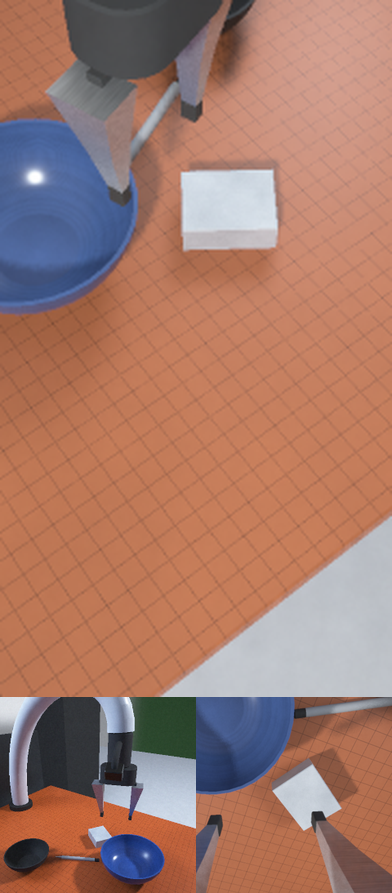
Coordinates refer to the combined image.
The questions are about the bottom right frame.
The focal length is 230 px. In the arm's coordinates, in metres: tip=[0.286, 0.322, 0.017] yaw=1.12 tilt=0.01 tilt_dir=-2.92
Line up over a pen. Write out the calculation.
Pen: pixel (347, 707)
Where the gripper would land: (265, 773)
Offset right in the image ≈ 0.086 m
Offset up in the image ≈ 0.074 m
Image right, in the arm's axes = (cos(yaw), sin(yaw)) = (cos(1.12), sin(1.12)) = (0.436, 0.900)
Image up, in the arm's axes = (-sin(yaw), cos(yaw)) = (-0.900, 0.436)
Move = offset right * image right + offset up * image up = 0.086 * (0.436, 0.900) + 0.074 * (-0.900, 0.436) = (-0.029, 0.110) m
Target = tip + move = (0.286, 0.322) + (-0.029, 0.110) = (0.257, 0.432) m
Distance to move = sqrt((-0.029)^2 + 0.110^2) = 0.114 m
Lined up already (within 0.02 m)? 0.114 >= 0.02, so no
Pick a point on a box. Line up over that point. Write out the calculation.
Box: pixel (305, 793)
Where the gripper would land: (265, 773)
Offset right in the image ≈ 0.045 m
Offset up in the image ≈ -0.016 m
Image right, in the arm's axes = (cos(yaw), sin(yaw)) = (cos(1.12), sin(1.12)) = (0.436, 0.900)
Image up, in the arm's axes = (-sin(yaw), cos(yaw)) = (-0.900, 0.436)
Move = offset right * image right + offset up * image up = 0.045 * (0.436, 0.900) + (-0.016) * (-0.900, 0.436) = (0.034, 0.034) m
Target = tip + move = (0.286, 0.322) + (0.034, 0.034) = (0.320, 0.356) m
Distance to move = sqrt(0.034^2 + 0.034^2) = 0.048 m
Lined up already (within 0.02 m)? 0.048 >= 0.02, so no
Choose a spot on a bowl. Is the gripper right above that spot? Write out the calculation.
Bowl: pixel (203, 738)
Where the gripper would land: (265, 773)
Offset right in the image ≈ -0.067 m
Offset up in the image ≈ 0.044 m
Image right, in the arm's axes = (cos(yaw), sin(yaw)) = (cos(1.12), sin(1.12)) = (0.436, 0.900)
Image up, in the arm's axes = (-sin(yaw), cos(yaw)) = (-0.900, 0.436)
Move = offset right * image right + offset up * image up = -0.067 * (0.436, 0.900) + 0.044 * (-0.900, 0.436) = (-0.069, -0.041) m
Target = tip + move = (0.286, 0.322) + (-0.069, -0.041) = (0.217, 0.281) m
Distance to move = sqrt((-0.069)^2 + (-0.041)^2) = 0.080 m
Lined up (within 0.02 m)? 0.080 >= 0.02, so no
